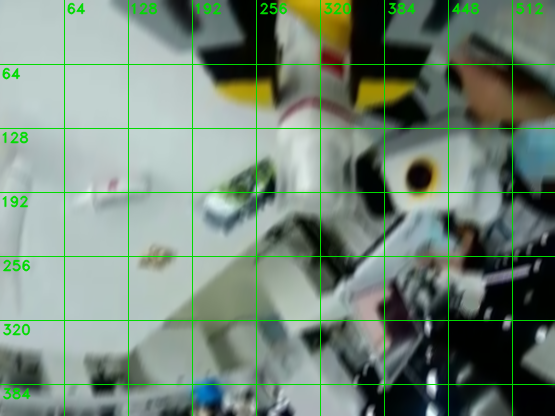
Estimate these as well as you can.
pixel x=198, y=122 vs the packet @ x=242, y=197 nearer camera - Pixel x=198, y=122
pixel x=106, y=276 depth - 41.6 centimetres
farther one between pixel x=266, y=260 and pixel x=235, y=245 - Pixel x=266, y=260
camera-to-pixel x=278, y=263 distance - 211.1 centimetres
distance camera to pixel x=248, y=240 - 56.0 centimetres
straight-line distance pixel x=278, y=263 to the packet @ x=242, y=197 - 173.9 centimetres
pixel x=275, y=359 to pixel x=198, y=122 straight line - 397.8 centimetres
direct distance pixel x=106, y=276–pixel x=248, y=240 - 32.6 centimetres
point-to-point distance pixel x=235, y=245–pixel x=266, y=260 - 167.5 centimetres
